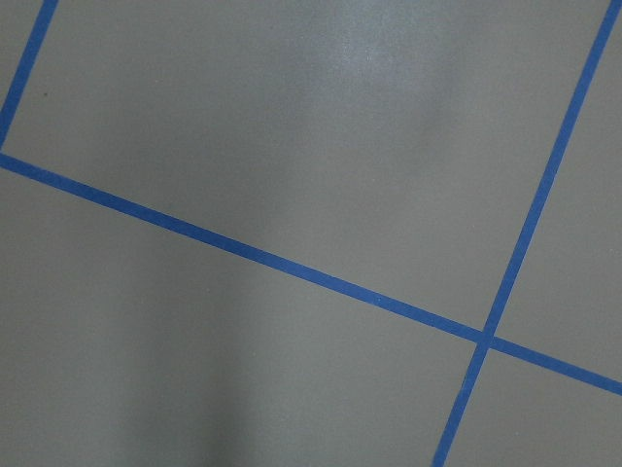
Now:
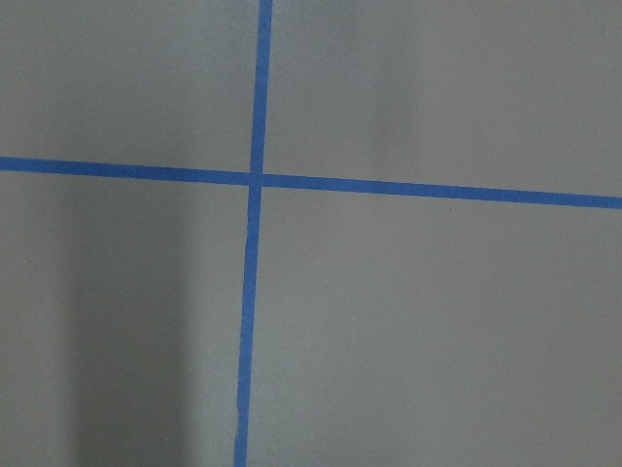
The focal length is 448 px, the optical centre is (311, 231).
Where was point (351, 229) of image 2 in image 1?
[556, 410]
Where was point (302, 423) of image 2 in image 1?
out of view
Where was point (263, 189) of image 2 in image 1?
[490, 350]
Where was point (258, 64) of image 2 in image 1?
[522, 234]
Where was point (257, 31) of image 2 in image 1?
[531, 203]
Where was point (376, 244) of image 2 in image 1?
[574, 431]
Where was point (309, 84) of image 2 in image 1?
[562, 265]
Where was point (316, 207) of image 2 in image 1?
[531, 381]
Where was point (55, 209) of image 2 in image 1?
[297, 314]
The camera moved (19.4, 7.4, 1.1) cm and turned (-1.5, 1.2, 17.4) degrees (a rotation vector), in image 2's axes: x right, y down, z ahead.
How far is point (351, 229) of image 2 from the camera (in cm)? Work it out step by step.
In image 1: (556, 410)
Lens distortion: small
Without the rotation = (556, 410) rotated by (1.5, -1.2, -17.4) degrees = (582, 317)
Parallax in x = 582 − 351 = 231 px
Pixels from centre = 582 − 311 = 271 px
Depth = (focal length × move right − pixels from centre × move ahead) ÷ parallax = (448 × 19.4 − 271 × 1.1) ÷ 231 = (8691.2 − 298.1) ÷ 231 = 8393.1 ÷ 231 = 36.3 cm
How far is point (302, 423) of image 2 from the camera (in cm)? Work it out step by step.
In image 1: out of view, so can't triangulate
Depth ≈ 36.7 cm
